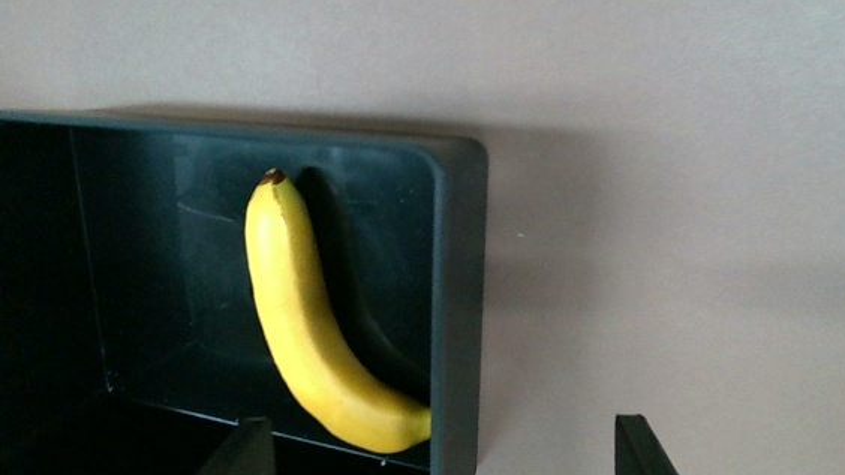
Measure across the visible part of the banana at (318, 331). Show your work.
Actual size ≈ 16.6 cm
Edge pixels: (245, 211), (392, 453)
Size in pixels = √((392 - 245)² + (453 - 211)²) = 283 px
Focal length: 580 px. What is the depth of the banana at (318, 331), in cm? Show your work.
Depth = focal length × actual size / size in pixels = 580 × 16.6 / 283 = 34.0 cm
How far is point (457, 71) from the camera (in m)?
0.312
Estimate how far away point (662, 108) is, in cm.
28.8
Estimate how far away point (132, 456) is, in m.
0.377
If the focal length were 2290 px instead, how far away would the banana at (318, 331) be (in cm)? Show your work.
Depth = focal length × actual size / size in pixels = 2290 × 16.6 / 283 = 134.3 cm
